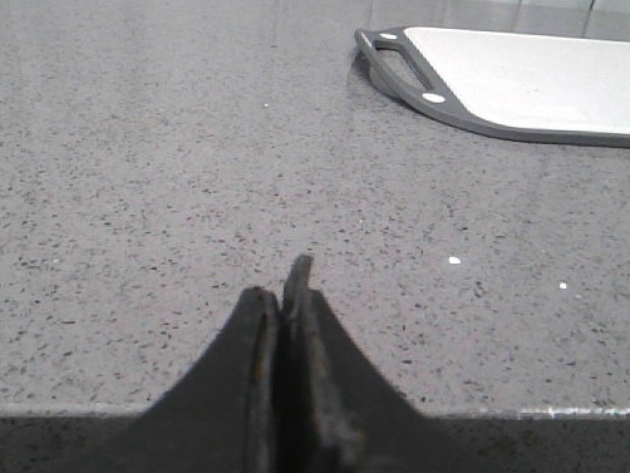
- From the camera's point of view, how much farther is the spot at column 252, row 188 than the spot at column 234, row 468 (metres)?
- 0.231 meters
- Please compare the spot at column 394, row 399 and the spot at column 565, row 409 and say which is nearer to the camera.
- the spot at column 394, row 399
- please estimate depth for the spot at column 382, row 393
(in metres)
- 0.085 meters
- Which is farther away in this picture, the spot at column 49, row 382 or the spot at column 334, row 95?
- the spot at column 334, row 95
